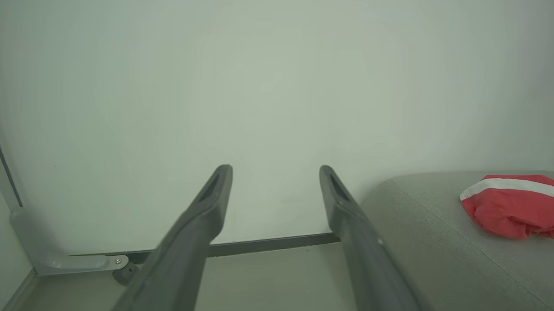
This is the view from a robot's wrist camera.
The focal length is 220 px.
Camera distance of the red garment seen at column 515, row 205?
A: 0.41 m
B: 0.14 m
C: 0.24 m

A

Tell me the distance from the viewpoint to point column 73, row 123.
A: 0.22 m
B: 0.42 m

B

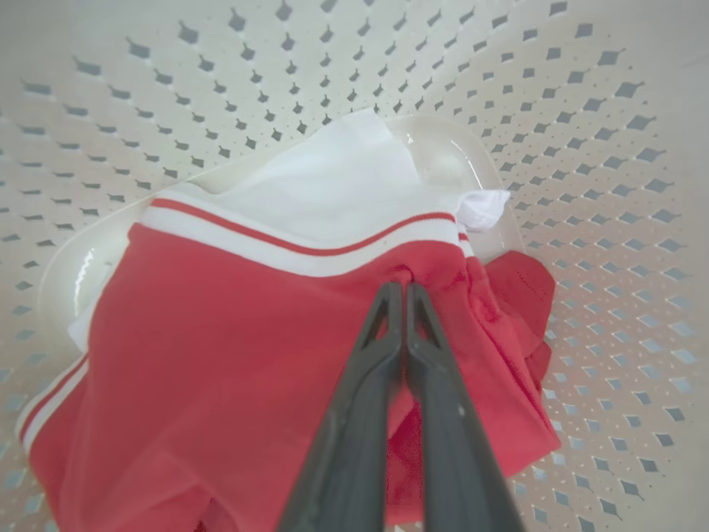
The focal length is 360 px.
Camera distance of point column 620, row 505?
A: 0.14 m
B: 0.30 m

A

Tell me the distance from the viewpoint to the basket seen at column 591, row 148.
A: 0.14 m
B: 0.26 m

A

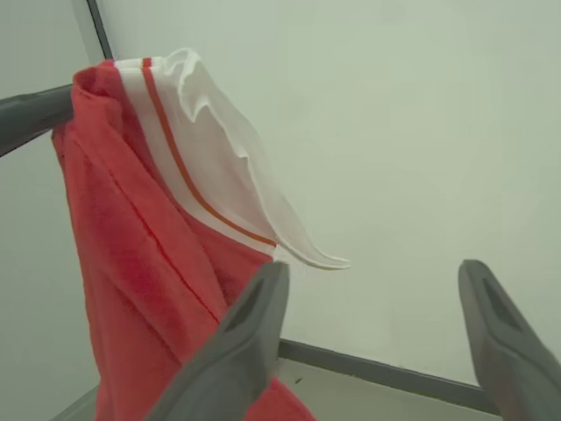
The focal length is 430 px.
Camera distance of point column 488, row 220?
A: 0.52 m
B: 1.04 m
C: 2.06 m
D: 0.26 m

A

Tell me the distance from the viewpoint to point column 117, row 93.
A: 0.14 m
B: 0.20 m
C: 0.44 m
D: 0.30 m

B

